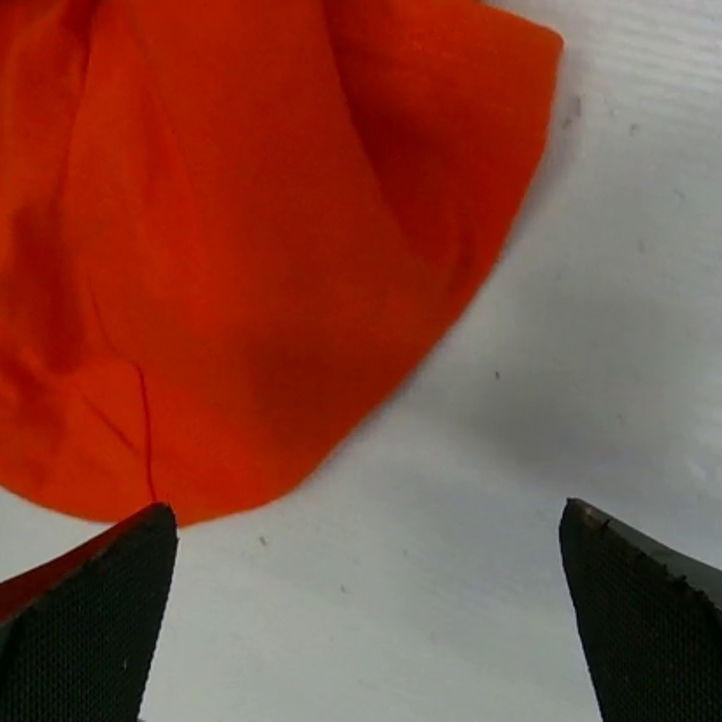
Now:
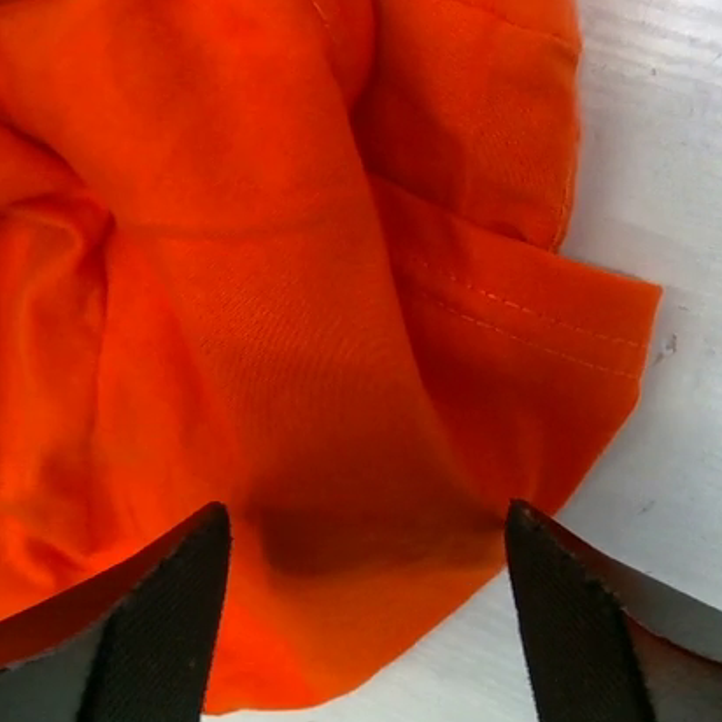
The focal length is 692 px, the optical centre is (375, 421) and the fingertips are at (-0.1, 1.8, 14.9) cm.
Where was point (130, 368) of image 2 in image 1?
[103, 133]
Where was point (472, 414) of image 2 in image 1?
[402, 170]
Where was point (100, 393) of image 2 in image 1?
[75, 160]
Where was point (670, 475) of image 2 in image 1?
[580, 241]
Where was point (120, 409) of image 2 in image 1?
[88, 177]
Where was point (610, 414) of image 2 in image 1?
[523, 168]
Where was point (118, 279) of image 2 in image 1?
[99, 48]
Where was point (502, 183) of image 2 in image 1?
out of view
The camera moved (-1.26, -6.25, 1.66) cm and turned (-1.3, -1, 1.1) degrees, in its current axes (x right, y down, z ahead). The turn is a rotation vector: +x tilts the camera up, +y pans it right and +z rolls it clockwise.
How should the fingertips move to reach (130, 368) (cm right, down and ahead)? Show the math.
Same point in image 1: (103, 133)
Lens distortion: small
With the camera's turn undone = (103, 133) rotated by (1.3, 1, -1.1) degrees = (109, 122)
Disparity in y = 122 - 368 = -246 px
Pixels from centre = 122 - 421 = -299 px
Depth = (focal length * move down - pixels from centre * move ahead) / disparity = (692 * (-6.25) - (-299) * 1.66) / (-246) = (-4325 - (-496.34)) / (-246) = -3828.66 / (-246) = 15.6 cm
Right of the camera = (x - centre x) * depth / focal length = (130 - 375) * 15.6 / 692 = -5.5 cm
Down from the camera = (y - centre y) * depth / focal length = (368 - 421) * 15.6 / 692 = -1.2 cm
From the fingertips = (right, down, depth) - fingertips = (-5.5, -1.2, 15.6) - (-0.1, 1.8, 14.9) = (-5.4, -3.0, 0.7) cm
Between the fingers? no
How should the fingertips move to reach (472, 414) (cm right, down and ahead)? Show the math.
Same point in image 1: (402, 170)
Lens distortion: small
With the camera's turn undone = (402, 170) rotated by (1.3, 1, -1.1) degrees = (409, 151)
Disparity in y = 151 - 414 = -263 px
Pixels from centre = 151 - 421 = -270 px
Depth = (focal length * move down - pixels from centre * move ahead) / disparity = (692 * (-6.25) - (-270) * 1.66) / (-263) = (-4325 - (-448.2)) / (-263) = -3876.8 / (-263) = 14.7 cm
Right of the camera = (x - centre x) * depth / focal length = (472 - 375) * 14.7 / 692 = 2.1 cm
Down from the camera = (y - centre y) * depth / focal length = (414 - 421) * 14.7 / 692 = -0.1 cm
From the fingertips = (right, down, depth) - fingertips = (2.1, -0.1, 14.7) - (-0.1, 1.8, 14.9) = (2.2, -1.9, -0.2) cm
Between the fingers? maybe
